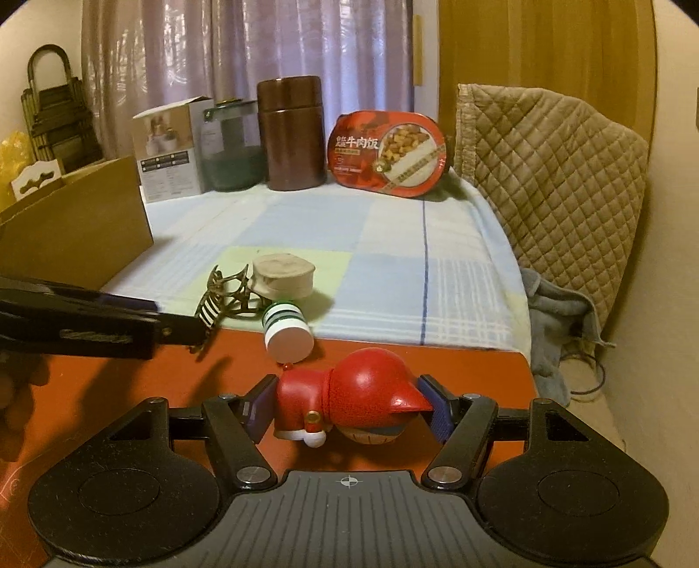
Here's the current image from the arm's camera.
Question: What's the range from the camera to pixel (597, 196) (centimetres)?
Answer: It's 45.7 centimetres away.

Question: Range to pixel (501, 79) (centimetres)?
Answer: I'd estimate 43.6 centimetres.

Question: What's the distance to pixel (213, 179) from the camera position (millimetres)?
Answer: It's 533 millimetres away.

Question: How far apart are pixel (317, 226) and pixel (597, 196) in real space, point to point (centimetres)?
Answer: I get 52.0 centimetres.

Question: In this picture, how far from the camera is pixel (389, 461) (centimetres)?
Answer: The camera is 15.5 centimetres from pixel (389, 461).

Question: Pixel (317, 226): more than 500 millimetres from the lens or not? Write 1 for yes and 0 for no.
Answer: 0

